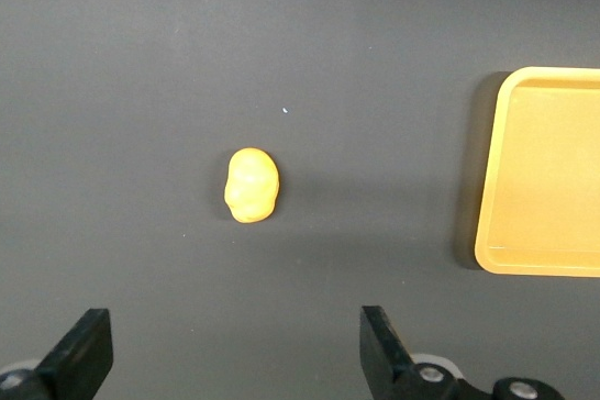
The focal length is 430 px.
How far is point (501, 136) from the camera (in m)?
0.513
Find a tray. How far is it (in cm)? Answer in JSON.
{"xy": [544, 224], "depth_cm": 56.0}
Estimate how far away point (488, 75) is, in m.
0.526
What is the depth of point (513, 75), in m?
0.498
